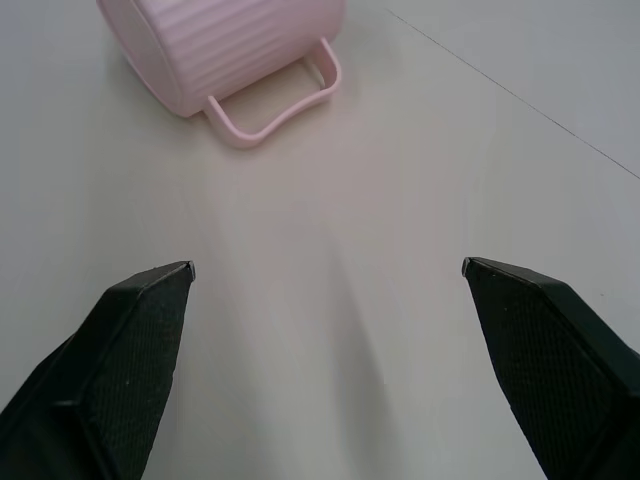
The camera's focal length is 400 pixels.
Measured from the camera, the spot at pixel (283, 297) is 17.2 cm away.
When the spot at pixel (549, 337) and the spot at pixel (183, 308) are compared by camera distance, the farther is the spot at pixel (183, 308).
The spot at pixel (130, 381) lies at roughly 6.5 cm from the camera.
The camera sees the spot at pixel (278, 383) at a depth of 15.4 cm.
